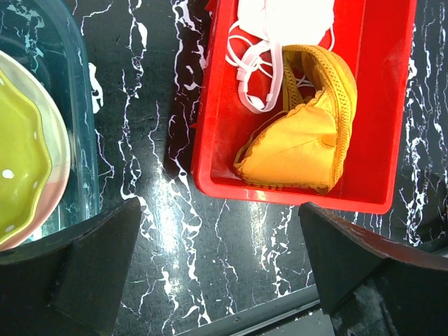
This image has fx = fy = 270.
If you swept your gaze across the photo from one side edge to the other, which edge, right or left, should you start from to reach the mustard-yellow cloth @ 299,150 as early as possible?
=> right
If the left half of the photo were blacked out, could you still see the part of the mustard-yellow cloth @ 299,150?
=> yes
